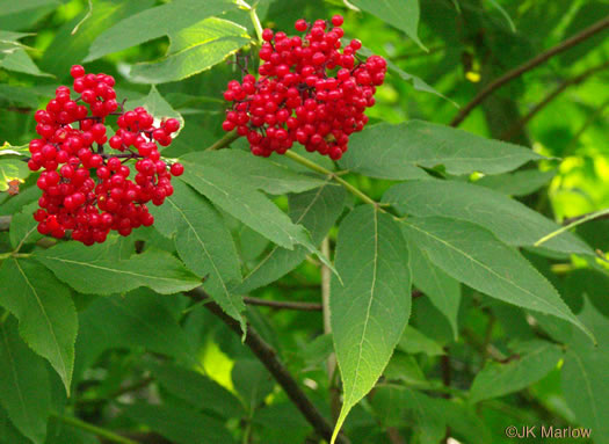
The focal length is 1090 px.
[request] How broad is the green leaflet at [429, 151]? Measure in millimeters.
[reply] 24
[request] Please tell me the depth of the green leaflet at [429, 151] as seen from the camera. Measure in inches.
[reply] 19.1
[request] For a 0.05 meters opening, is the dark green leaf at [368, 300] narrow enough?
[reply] yes
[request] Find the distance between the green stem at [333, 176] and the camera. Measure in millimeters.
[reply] 485
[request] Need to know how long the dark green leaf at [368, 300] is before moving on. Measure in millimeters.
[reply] 87
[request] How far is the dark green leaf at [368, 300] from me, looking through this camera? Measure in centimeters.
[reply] 41.8
